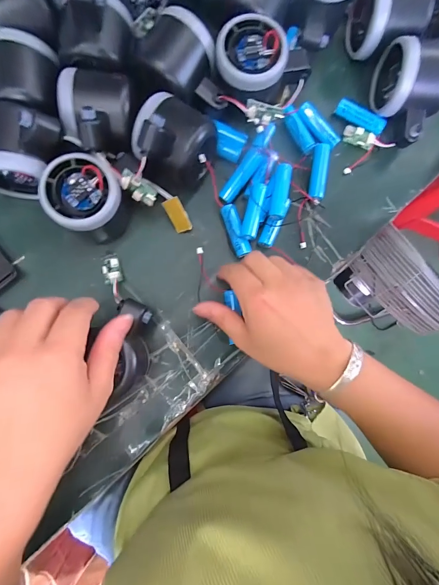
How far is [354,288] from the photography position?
2.711 ft

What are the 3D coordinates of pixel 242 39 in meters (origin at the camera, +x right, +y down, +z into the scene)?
(0.019, -0.209, 0.273)

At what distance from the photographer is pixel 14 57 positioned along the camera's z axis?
0.845ft

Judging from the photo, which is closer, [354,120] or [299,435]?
[354,120]

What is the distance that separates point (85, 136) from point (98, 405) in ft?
0.645

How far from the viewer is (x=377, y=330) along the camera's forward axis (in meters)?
1.063

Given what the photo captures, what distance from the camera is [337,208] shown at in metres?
0.310

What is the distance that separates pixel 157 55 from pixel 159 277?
18.0 centimetres

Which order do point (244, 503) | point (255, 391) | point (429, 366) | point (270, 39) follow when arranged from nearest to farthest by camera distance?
point (244, 503)
point (270, 39)
point (255, 391)
point (429, 366)

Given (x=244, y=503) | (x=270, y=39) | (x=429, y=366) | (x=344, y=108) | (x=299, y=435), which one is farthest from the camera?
(x=429, y=366)

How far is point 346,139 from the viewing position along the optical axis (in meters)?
0.317

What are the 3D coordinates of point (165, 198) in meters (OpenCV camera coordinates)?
(-0.048, -0.082, 0.283)

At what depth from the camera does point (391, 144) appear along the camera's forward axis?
318 millimetres

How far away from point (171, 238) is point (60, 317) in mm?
137

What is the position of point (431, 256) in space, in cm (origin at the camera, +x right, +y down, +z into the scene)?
(77.9, -12.7, 113.6)

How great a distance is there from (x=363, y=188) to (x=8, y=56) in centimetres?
32.8

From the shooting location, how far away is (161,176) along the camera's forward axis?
0.911 feet

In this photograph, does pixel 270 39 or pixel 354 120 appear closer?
pixel 270 39

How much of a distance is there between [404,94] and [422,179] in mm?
80

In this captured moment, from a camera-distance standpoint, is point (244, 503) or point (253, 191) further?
point (253, 191)

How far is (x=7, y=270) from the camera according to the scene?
0.927 ft

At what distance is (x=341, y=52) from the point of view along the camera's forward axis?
331mm

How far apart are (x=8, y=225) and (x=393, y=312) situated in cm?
68.3
